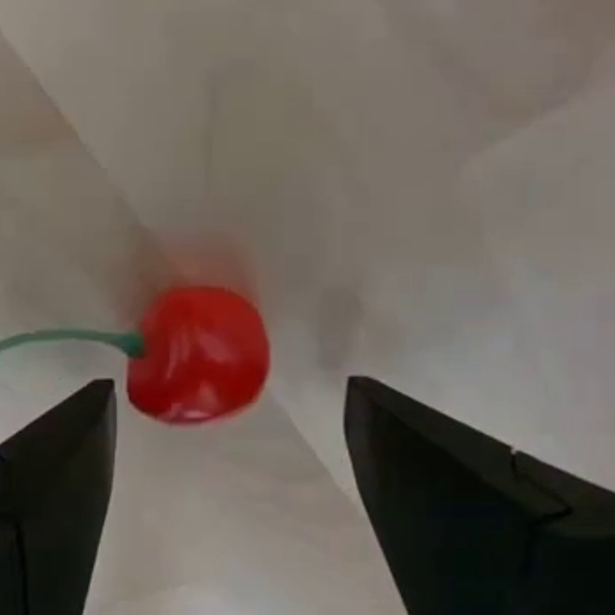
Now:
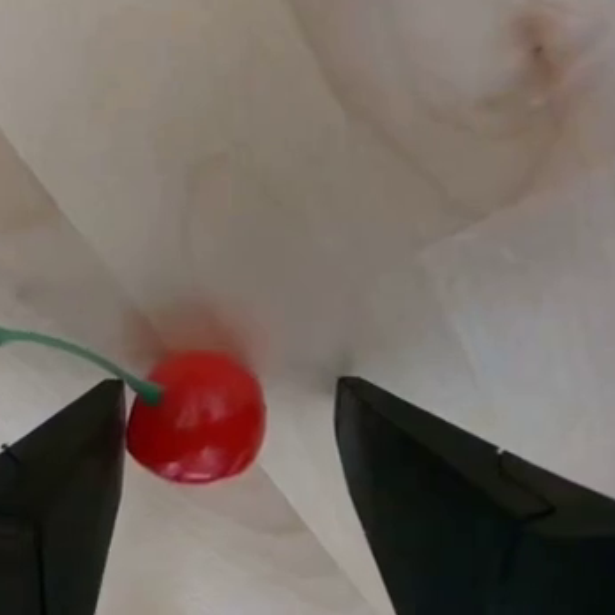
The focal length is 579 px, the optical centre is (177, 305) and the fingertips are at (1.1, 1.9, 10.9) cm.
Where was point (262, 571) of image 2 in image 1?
[269, 512]
